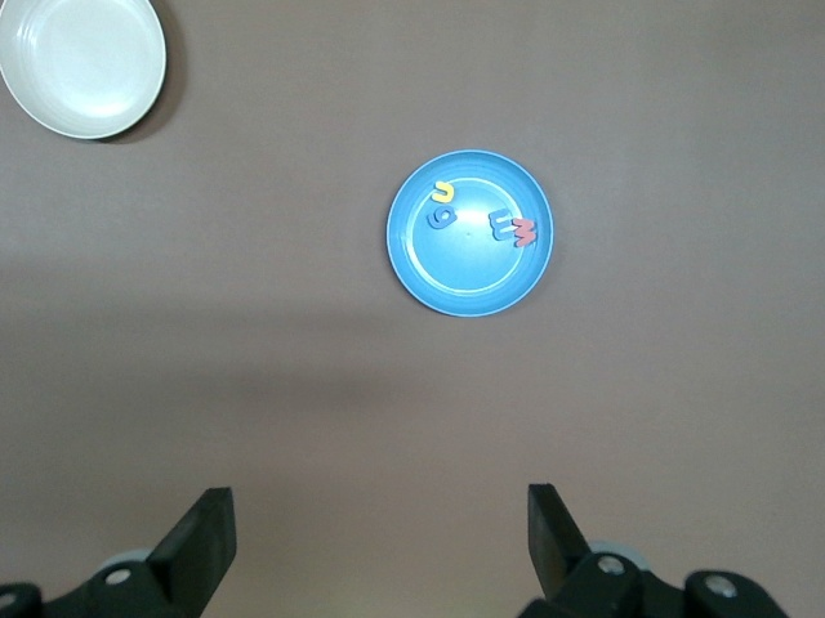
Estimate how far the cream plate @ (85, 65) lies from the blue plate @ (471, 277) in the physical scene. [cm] They're about 53 centimeters apart.
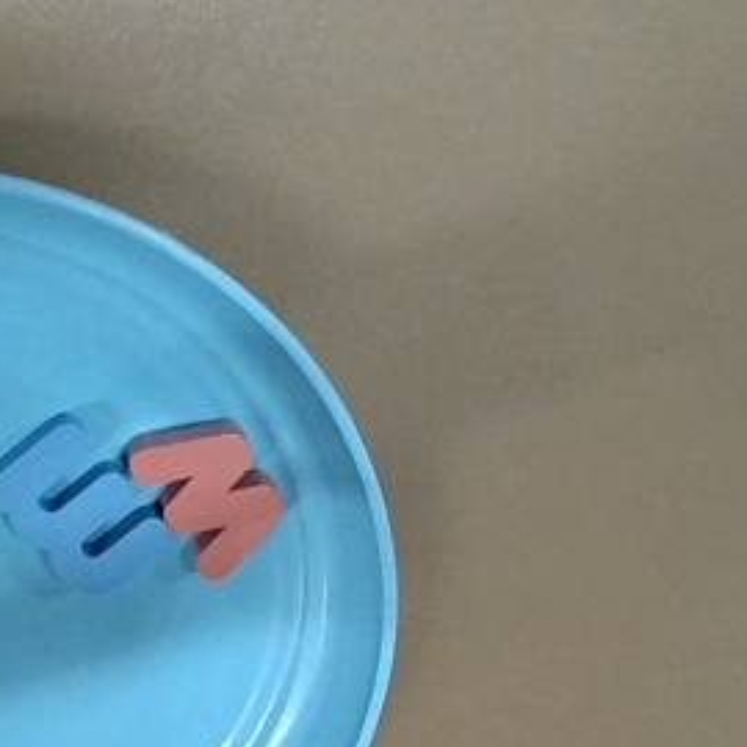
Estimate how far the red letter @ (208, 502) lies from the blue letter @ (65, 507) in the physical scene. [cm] They're about 3 centimeters apart.
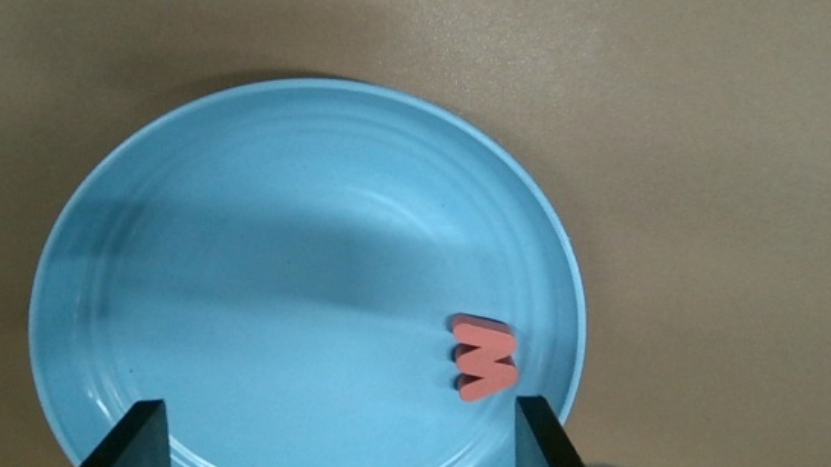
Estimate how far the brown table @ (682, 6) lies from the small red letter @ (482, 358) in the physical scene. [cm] They're about 15 centimeters apart.
